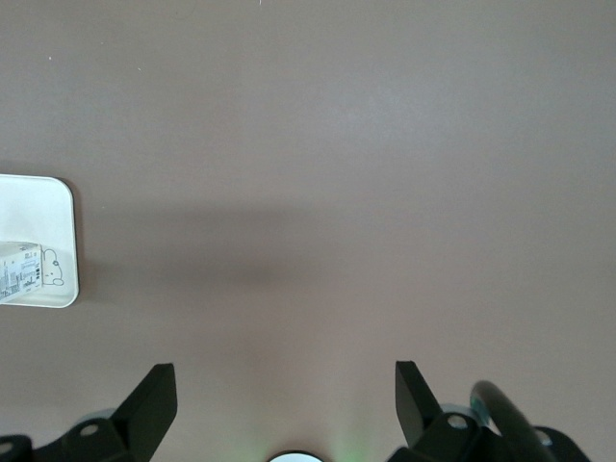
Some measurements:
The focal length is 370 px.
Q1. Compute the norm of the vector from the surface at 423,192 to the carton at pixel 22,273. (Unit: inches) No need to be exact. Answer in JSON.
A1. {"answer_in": 25}

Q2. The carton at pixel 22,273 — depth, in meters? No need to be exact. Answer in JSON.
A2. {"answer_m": 0.57}

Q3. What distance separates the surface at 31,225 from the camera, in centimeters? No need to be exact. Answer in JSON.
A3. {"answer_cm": 60}

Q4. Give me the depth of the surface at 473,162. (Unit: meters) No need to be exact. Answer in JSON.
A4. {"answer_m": 0.56}

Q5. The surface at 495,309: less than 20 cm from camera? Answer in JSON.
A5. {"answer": false}

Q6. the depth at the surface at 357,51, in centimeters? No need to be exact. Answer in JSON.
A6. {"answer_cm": 54}

